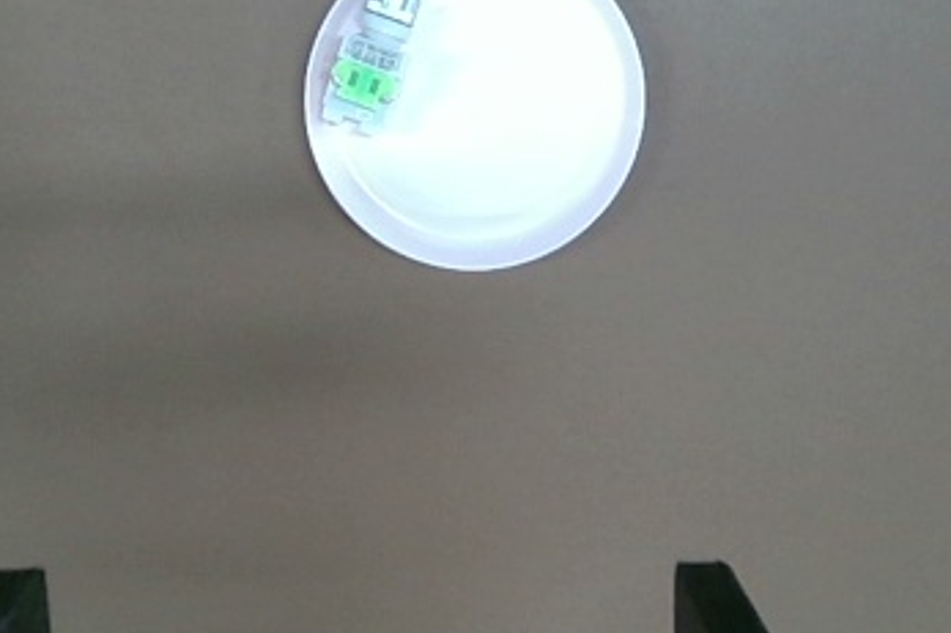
**Report fingertip-to-plate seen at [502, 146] range. Answer in a sentence.**
From the fingertips, the distance to the plate comes to 0.441 meters.

